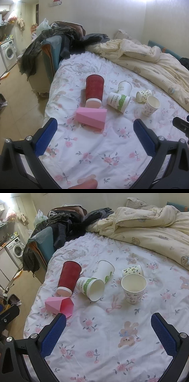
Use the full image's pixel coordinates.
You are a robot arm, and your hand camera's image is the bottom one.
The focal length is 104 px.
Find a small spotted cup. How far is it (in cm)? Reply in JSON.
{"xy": [132, 270], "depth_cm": 33.6}
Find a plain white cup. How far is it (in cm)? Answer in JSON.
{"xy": [105, 271], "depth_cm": 36.2}
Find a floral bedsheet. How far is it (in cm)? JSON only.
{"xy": [105, 340], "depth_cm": 24.4}
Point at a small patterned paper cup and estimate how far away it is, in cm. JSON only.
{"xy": [134, 288], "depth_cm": 27.8}
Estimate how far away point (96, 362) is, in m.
0.201
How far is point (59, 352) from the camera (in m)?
0.223
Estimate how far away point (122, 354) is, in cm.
20.3
